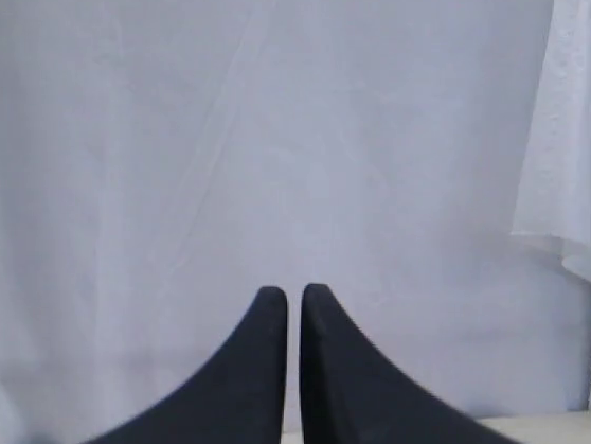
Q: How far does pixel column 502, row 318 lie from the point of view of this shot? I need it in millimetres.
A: Approx. 708 millimetres.
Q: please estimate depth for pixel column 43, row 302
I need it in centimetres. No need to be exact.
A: Approx. 66 centimetres.
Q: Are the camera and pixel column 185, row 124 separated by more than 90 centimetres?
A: No.
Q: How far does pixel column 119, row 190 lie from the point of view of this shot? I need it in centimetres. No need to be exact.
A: Approx. 64 centimetres.
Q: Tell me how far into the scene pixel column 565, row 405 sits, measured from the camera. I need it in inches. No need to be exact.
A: Approx. 29 inches.
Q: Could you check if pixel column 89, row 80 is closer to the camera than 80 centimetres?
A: Yes.
